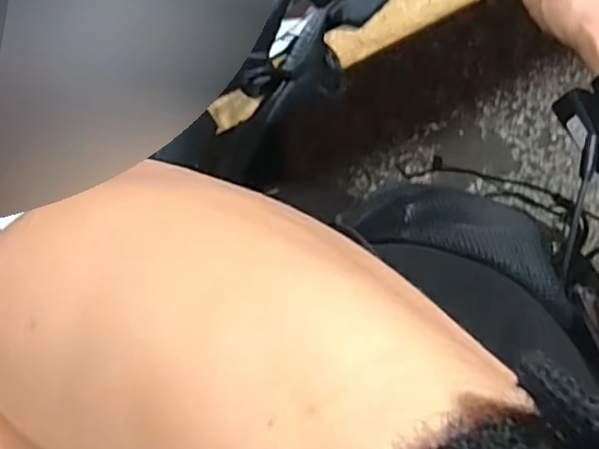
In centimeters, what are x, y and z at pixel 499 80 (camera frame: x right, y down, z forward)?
(49.2, -35.5, 146.4)

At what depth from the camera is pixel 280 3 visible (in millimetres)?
492

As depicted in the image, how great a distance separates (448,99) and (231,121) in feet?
3.473

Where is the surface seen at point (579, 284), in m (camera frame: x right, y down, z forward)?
(0.225, 0.047, 0.497)

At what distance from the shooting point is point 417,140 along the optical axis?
1492 millimetres

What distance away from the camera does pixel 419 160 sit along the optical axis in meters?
1.488

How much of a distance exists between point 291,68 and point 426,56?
1039 millimetres

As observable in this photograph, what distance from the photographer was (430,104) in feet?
4.869

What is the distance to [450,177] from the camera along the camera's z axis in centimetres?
150.4

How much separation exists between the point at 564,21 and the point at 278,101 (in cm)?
24.2

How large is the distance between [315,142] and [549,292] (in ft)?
3.519

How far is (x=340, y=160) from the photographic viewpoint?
58.78 inches

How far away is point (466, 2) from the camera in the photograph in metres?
0.524

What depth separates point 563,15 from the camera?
1.507 ft

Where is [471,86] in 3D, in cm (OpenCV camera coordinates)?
(42.5, -33.9, 147.4)

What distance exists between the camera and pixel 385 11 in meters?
0.524

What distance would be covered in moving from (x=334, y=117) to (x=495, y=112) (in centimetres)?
39.8
